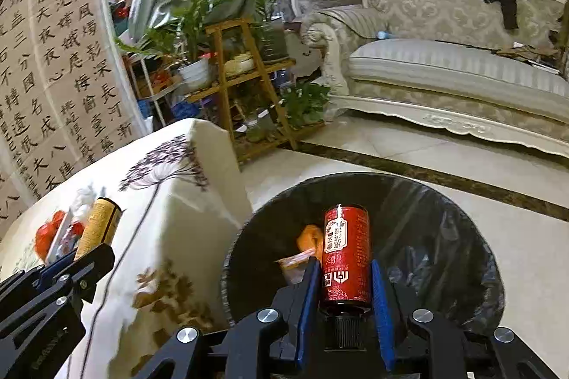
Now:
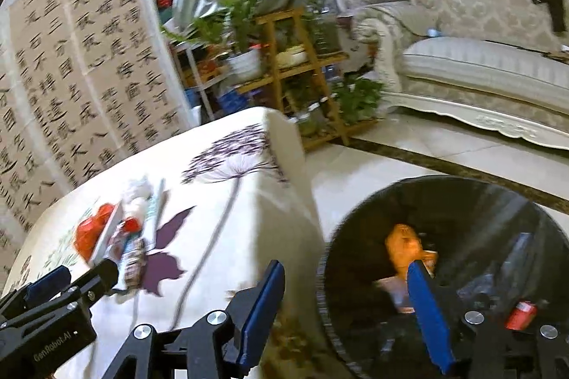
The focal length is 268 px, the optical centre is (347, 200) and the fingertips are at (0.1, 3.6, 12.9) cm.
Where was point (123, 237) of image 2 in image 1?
[72, 238]
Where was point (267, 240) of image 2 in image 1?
[176, 235]
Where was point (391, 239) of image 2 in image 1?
[301, 238]
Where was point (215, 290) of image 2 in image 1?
[131, 274]
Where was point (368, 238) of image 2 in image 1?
[277, 235]
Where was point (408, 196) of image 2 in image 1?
[316, 194]
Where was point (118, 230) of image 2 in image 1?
[67, 233]
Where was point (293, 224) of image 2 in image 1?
[209, 222]
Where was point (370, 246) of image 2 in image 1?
[280, 242]
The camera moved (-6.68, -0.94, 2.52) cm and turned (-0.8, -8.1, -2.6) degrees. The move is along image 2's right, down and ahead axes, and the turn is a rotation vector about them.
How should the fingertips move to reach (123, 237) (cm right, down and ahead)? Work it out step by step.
In image 1: (72, 238)
Lens distortion: too large to triangulate
Depth by eye ≈ 19.7 cm
Right of the camera ≈ -22.5 cm
Down from the camera ≈ 3.8 cm
Offset = (right, down, depth) - fingertips = (-22.5, 3.8, 19.7) - (0.1, 3.6, 12.9) = (-22.6, 0.2, 6.8) cm
Between the fingers? no
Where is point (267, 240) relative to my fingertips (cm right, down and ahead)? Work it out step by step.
In image 1: (176, 235)
Lens distortion: too large to triangulate
Depth by eye ≈ 20.9 cm
Right of the camera ≈ -6.5 cm
Down from the camera ≈ 3.3 cm
Offset = (right, down, depth) - fingertips = (-6.5, 3.3, 20.9) - (0.1, 3.6, 12.9) = (-6.6, -0.3, 8.0) cm
Between the fingers? no
